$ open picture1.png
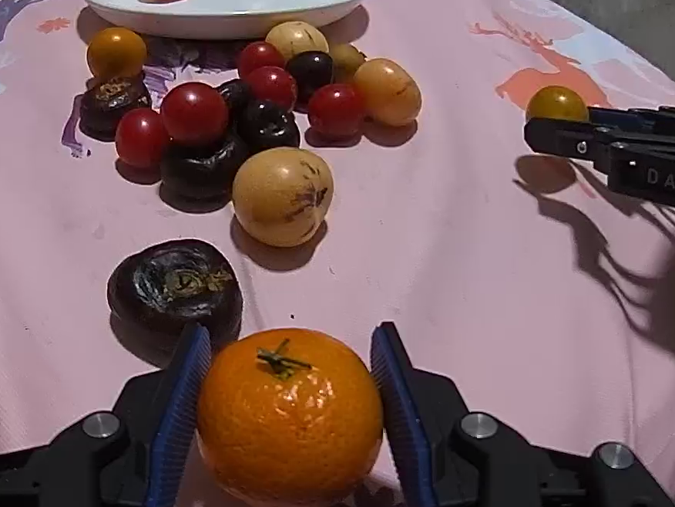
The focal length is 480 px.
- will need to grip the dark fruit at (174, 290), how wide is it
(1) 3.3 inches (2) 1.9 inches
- (2)
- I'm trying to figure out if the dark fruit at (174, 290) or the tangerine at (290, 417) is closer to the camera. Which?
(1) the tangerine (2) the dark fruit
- (1)
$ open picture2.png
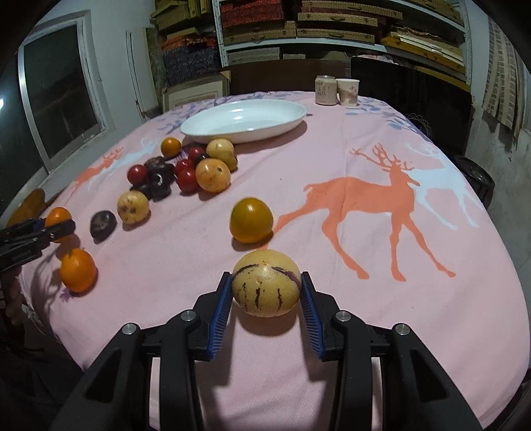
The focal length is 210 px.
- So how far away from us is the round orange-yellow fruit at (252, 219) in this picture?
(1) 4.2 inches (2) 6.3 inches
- (2)
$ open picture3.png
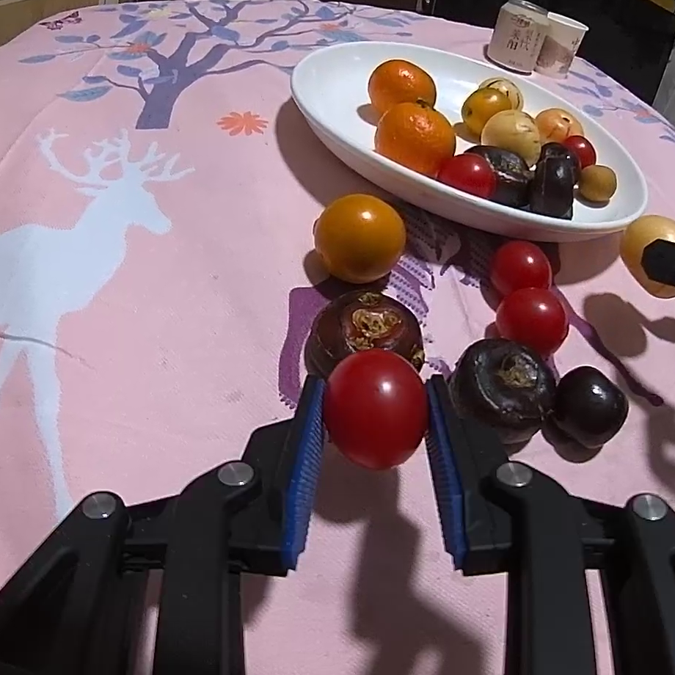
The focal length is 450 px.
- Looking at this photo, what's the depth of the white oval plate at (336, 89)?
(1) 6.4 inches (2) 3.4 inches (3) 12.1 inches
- (3)
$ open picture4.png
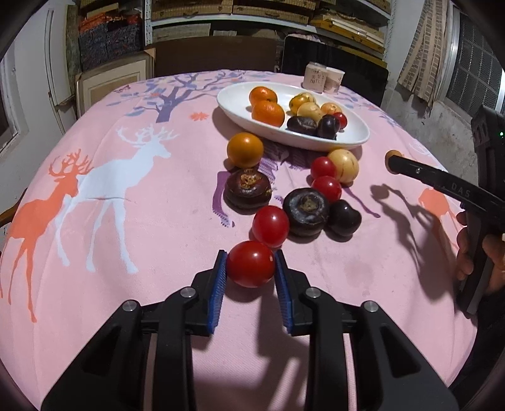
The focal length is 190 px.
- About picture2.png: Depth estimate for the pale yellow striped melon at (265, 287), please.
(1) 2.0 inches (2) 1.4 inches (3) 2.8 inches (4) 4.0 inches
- (4)
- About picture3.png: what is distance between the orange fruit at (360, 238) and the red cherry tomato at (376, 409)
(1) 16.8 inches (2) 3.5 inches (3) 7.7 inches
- (2)
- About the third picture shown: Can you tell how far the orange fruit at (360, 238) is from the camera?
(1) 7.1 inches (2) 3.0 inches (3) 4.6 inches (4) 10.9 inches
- (1)
